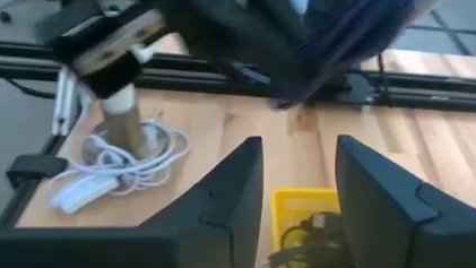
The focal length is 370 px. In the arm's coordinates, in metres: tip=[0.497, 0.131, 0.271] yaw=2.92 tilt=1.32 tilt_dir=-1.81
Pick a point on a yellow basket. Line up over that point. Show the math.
Yellow basket: pixel (299, 202)
Where the gripper would land: below the picture
Offset right in the picture ≈ 0.042 m
Offset up in the picture ≈ 0.160 m
Picture right, in the arm's axes = (cos(yaw), sin(yaw)) = (cos(2.92), sin(2.92)) = (-0.976, 0.220)
Picture up, in the arm's axes = (-sin(yaw), cos(yaw)) = (-0.220, -0.976)
Move = offset right × picture right + offset up × picture up = 0.042 × (-0.976, 0.220) + 0.160 × (-0.220, -0.976) = (-0.076, -0.147) m
Target = tip + move = (0.497, 0.131) + (-0.076, -0.147) = (0.421, -0.016) m
Length of the move = √((-0.076)² + (-0.147)²) = 0.165 m
Already lined up (within 0.02 m)? 0.165 ≥ 0.02, so no
